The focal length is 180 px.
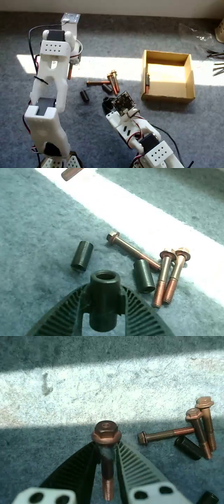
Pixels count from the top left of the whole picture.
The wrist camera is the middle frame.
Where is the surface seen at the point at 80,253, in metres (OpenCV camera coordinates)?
(-0.036, 0.002, 0.208)

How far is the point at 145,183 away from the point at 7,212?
225 mm

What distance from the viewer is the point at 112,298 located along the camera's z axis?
113mm

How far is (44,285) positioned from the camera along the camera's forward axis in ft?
0.65

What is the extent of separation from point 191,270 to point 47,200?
0.736 ft

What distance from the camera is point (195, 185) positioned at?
0.34m

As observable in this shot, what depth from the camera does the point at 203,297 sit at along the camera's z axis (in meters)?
0.20

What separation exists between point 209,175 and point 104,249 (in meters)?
0.28

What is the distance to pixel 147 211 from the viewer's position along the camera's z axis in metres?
0.28

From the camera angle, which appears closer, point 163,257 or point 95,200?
point 163,257

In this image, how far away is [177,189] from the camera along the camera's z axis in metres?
0.32

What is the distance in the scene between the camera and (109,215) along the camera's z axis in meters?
0.27

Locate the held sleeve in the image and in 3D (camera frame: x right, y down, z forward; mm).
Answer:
[104, 298], at (-5, 29, 112)

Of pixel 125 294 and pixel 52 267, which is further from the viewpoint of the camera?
pixel 52 267

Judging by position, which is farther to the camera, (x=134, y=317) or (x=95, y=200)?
(x=95, y=200)

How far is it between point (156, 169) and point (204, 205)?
11.7 cm

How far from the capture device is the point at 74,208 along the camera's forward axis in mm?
273

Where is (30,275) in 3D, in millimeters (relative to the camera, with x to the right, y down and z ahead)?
(-89, 26, 203)
